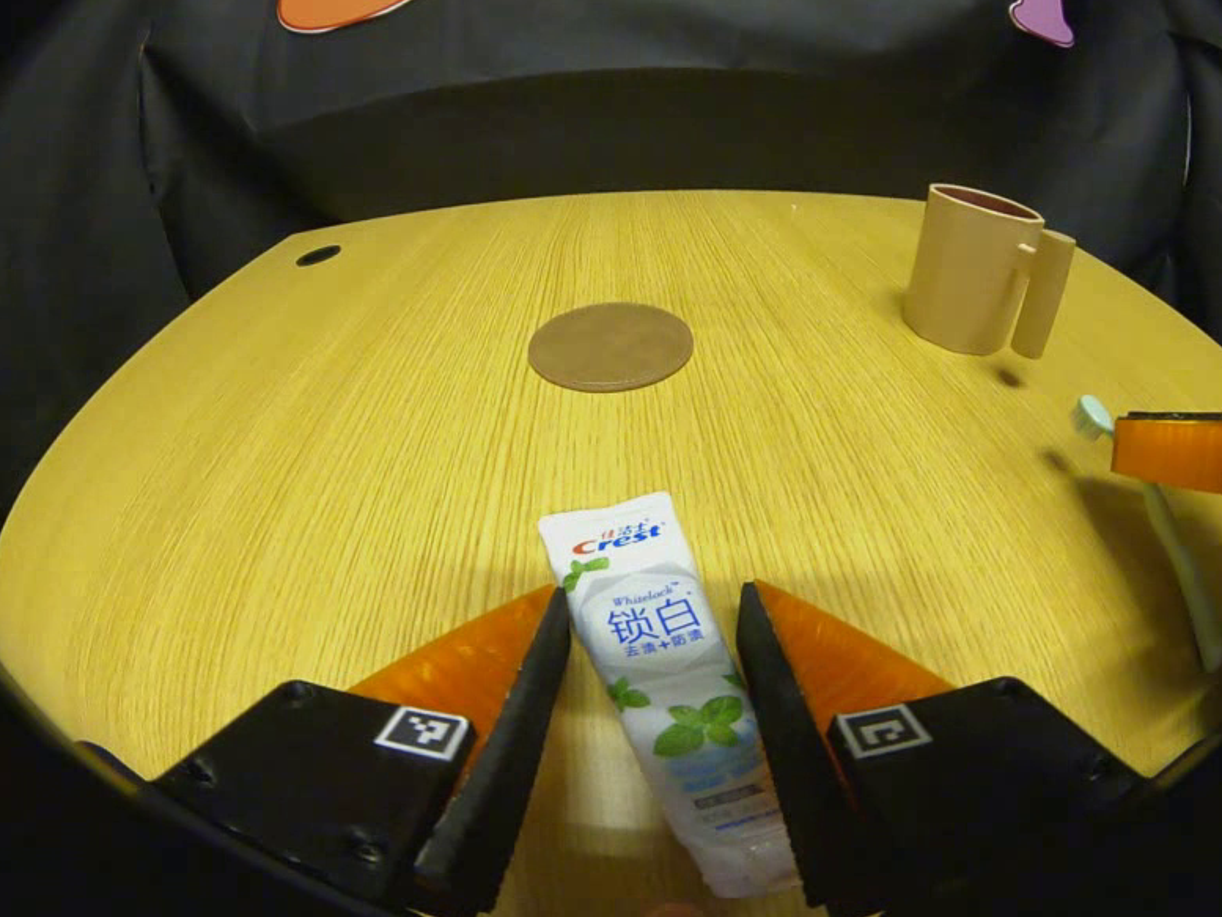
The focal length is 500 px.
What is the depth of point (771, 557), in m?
0.169
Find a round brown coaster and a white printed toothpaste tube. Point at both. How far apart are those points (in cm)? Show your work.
Round brown coaster: at (606, 348), depth ~ 28.1 cm
White printed toothpaste tube: at (675, 718), depth ~ 10.8 cm
Difference across the image ~ 13.2 cm
Depth difference = 28.1 - 10.8 = 17.3 cm
Total distance = sqrt(difference across the image**2 + depth difference**2) = sqrt(13.2**2 + 17.3**2) = 21.8 cm
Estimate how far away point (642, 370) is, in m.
0.264
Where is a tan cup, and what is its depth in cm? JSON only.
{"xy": [990, 274], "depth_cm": 22.5}
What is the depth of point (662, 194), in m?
0.568
